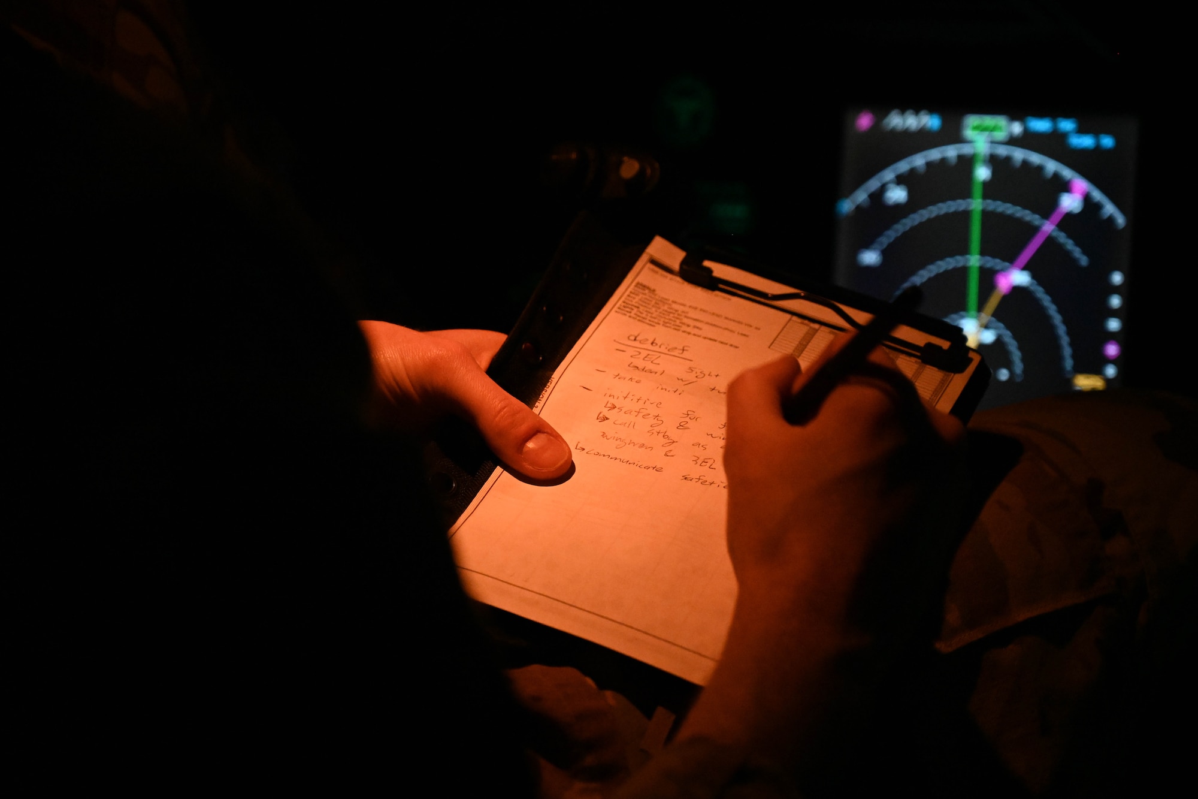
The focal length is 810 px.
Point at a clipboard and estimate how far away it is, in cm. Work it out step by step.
Pixel: (572, 317)
Edge pixels: (429, 442), (961, 331)
Span in the image = sqrt((961 - 429)^2 + (442 - 331)^2) = 543 px
Physical span: about 31.0 cm
Distance from the camera = focal length * physical span / span in the image = 810 * 31.0 / 543 = 46.2 cm
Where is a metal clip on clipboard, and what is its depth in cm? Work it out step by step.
Pixel: (740, 291)
Edge pixels: (652, 262), (968, 360)
Span in the image = sqrt((968 - 652)^2 + (360 - 262)^2) = 331 px
Physical span: about 18.7 cm
Distance from the camera = focal length * physical span / span in the image = 810 * 18.7 / 331 = 45.8 cm
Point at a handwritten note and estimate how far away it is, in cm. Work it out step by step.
Pixel: (637, 473)
Edge pixels: (562, 627), (734, 271)
Span in the image = sqrt((734 - 562)^2 + (627 - 271)^2) = 395 px
Physical span: about 20.1 cm
Distance from the camera = focal length * physical span / span in the image = 810 * 20.1 / 395 = 41.2 cm
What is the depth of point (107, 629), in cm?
22.9
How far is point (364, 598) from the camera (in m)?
0.24
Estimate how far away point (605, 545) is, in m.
0.39
